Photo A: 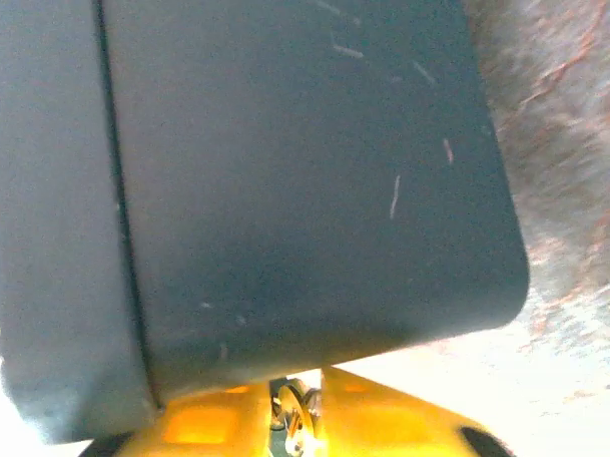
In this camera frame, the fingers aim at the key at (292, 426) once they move down.
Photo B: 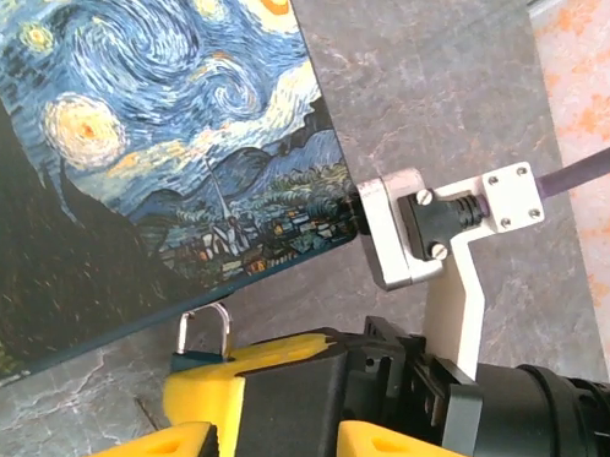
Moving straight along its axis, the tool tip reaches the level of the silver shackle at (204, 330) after 13 cm.
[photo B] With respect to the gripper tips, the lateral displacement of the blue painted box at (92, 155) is 6 cm left.
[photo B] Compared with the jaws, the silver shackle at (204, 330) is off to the left.
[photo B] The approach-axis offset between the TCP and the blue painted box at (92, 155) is 7 cm.
